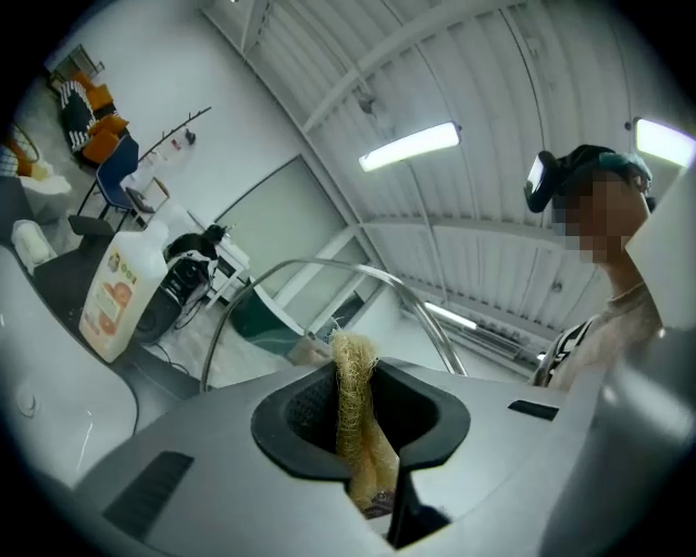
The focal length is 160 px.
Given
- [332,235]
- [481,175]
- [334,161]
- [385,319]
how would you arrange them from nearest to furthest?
[481,175] → [334,161] → [332,235] → [385,319]

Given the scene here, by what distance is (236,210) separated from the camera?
6.961ft

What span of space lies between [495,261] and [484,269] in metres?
0.257

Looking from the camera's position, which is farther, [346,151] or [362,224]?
[362,224]

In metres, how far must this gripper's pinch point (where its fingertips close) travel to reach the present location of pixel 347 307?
3.940

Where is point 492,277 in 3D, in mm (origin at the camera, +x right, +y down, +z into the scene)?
(2070, 15, 2057)

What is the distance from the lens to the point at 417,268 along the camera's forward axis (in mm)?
3397

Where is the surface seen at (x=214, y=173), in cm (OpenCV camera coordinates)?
(-199.2, -148.3, 171.1)

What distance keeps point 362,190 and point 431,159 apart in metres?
1.412

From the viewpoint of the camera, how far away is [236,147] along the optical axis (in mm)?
1758

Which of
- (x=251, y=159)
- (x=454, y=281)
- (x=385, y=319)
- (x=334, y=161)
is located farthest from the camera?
(x=385, y=319)

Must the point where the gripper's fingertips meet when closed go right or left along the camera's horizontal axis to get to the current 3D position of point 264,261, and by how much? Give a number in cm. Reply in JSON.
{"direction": "left", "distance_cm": 152.9}

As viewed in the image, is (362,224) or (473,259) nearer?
(473,259)

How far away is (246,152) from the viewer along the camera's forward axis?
6.156ft

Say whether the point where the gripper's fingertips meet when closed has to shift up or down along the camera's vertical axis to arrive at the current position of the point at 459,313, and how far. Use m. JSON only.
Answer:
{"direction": "down", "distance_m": 0.762}

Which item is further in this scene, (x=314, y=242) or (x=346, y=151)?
(x=314, y=242)

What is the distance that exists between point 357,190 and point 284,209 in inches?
52.18

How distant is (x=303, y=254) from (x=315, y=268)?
1.147ft

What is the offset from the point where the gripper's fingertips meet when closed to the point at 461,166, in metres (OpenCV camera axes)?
(1.082, -1.171, 1.206)

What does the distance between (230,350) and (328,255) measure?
2269mm

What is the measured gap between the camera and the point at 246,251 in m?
2.385

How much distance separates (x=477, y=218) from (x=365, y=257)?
253.7cm

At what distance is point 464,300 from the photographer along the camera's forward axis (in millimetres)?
2821

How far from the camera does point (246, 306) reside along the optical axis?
1.925 m

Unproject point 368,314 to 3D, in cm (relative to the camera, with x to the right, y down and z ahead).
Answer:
(35.7, 96.7, 411.5)

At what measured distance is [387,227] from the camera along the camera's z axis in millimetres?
2725

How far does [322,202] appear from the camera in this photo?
2.932 metres
